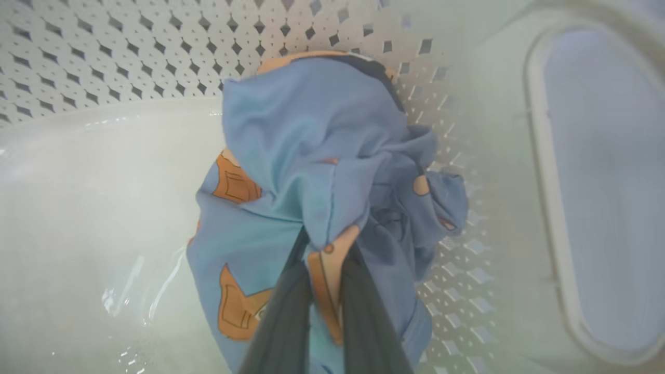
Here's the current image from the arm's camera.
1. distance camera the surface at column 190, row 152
Close to 16.7 centimetres.
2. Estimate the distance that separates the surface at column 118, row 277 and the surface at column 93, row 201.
Somewhere around 5.0 centimetres.
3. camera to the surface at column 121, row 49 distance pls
Depth: 10.9 centimetres.
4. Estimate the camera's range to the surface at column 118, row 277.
The depth is 15.2 centimetres.
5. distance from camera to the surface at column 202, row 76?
It's 13.9 centimetres away.
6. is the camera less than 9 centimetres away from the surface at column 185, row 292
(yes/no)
No
